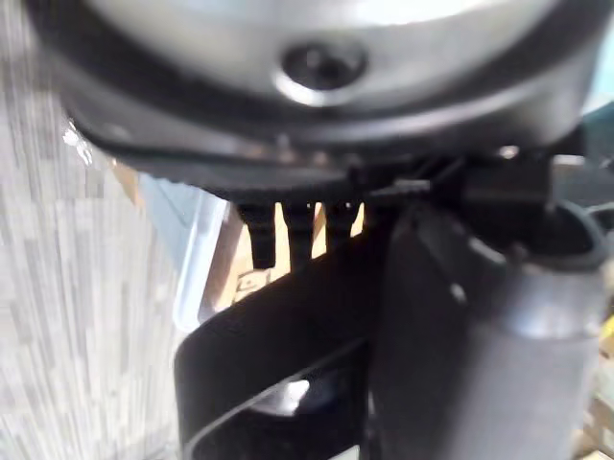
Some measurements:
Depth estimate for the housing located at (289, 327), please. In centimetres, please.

~9cm

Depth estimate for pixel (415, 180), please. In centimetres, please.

~6cm

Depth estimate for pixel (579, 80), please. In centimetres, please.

~4cm

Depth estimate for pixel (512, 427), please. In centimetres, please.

~5cm

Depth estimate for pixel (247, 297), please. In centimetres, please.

~10cm

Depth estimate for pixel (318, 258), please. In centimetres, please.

~10cm

